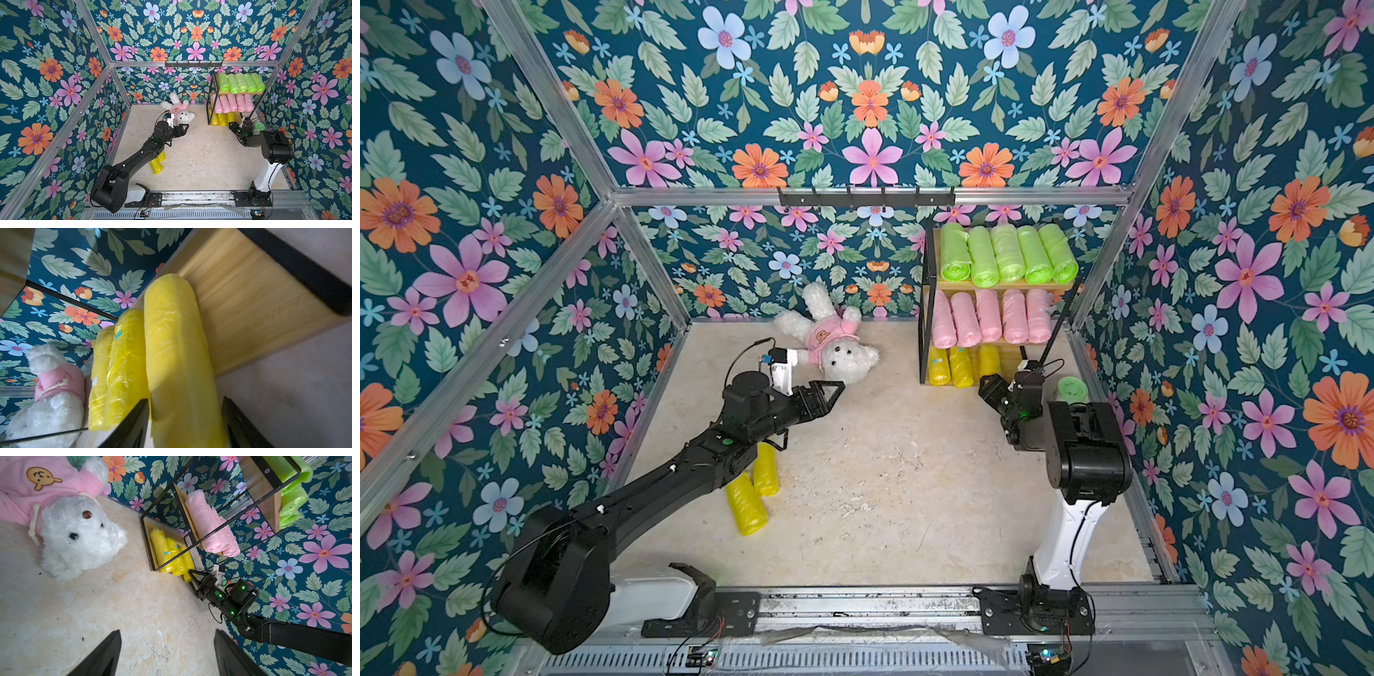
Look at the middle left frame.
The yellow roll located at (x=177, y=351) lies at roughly 10 cm from the camera.
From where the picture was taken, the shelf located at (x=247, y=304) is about 11 cm away.
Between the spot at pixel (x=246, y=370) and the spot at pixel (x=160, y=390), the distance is 7 cm.
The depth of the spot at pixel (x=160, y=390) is 9 cm.
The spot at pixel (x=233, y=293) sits 12 cm from the camera.
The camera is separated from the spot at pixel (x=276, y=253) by 11 cm.
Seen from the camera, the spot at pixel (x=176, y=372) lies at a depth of 9 cm.
